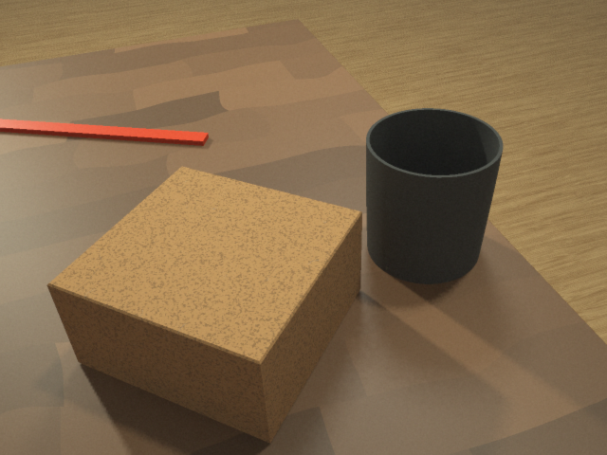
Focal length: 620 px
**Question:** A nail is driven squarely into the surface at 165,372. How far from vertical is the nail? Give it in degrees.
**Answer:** 90°

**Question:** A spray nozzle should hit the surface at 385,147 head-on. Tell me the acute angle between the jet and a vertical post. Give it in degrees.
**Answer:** 89°

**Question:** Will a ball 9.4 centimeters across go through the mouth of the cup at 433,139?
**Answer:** no

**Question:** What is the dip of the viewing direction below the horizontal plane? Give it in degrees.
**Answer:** 38°

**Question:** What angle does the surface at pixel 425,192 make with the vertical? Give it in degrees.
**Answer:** 1°

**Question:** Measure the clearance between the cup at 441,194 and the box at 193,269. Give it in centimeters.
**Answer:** 1.7 centimeters

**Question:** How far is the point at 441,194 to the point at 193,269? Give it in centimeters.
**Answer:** 11.7 centimeters

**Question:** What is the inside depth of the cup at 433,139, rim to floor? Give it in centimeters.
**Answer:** 6.4 centimeters

